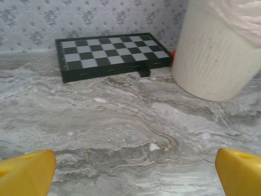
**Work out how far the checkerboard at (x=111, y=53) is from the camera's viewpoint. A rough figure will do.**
~50 centimeters

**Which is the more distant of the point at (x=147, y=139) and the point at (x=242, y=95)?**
The point at (x=242, y=95)

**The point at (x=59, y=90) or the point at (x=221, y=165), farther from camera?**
The point at (x=59, y=90)

